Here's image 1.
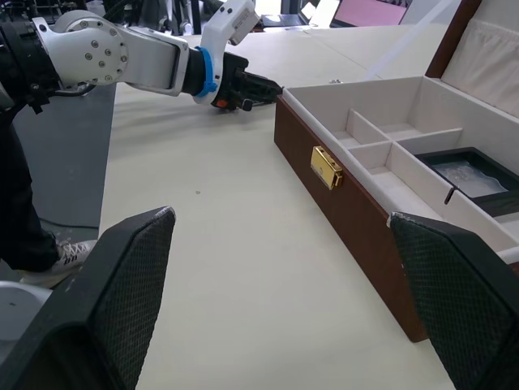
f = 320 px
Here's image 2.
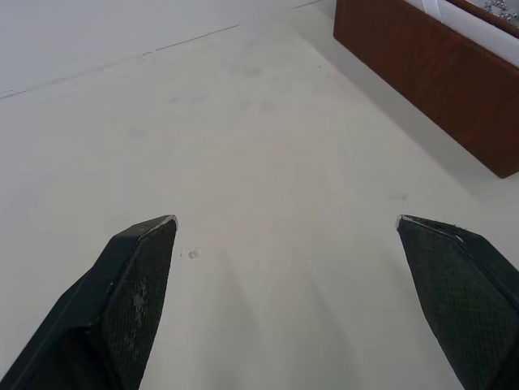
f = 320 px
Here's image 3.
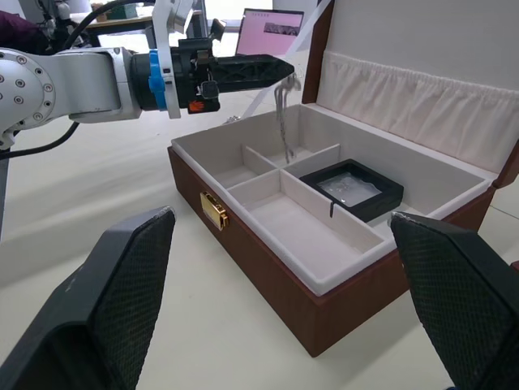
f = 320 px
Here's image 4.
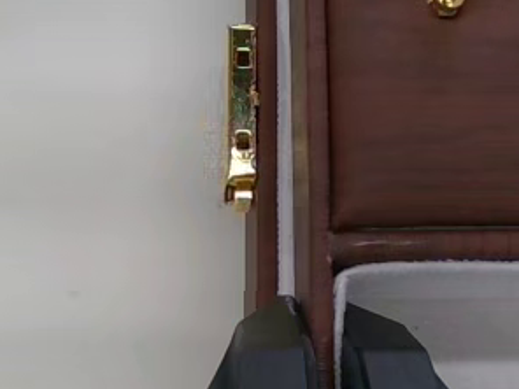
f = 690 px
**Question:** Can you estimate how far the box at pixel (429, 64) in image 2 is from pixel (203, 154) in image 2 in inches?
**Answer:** 5.8 in

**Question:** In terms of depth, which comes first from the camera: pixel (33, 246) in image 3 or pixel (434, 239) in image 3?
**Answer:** pixel (434, 239) in image 3

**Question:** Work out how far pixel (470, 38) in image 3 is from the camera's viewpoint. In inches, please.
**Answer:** 9.4 in

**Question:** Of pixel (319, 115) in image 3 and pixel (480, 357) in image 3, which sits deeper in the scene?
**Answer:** pixel (319, 115) in image 3

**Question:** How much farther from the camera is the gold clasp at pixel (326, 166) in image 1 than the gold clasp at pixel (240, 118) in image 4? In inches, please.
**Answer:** 3.5 in

